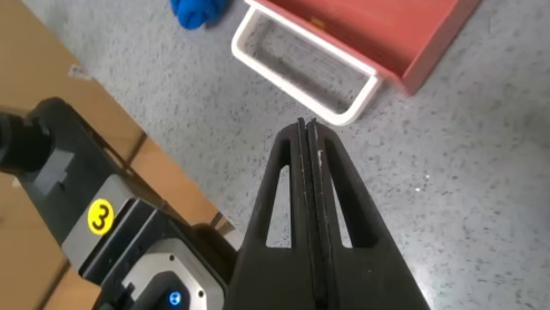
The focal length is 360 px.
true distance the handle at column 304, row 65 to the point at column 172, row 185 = 106cm
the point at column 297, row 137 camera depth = 11cm
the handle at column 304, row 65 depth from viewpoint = 36cm
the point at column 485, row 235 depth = 28cm
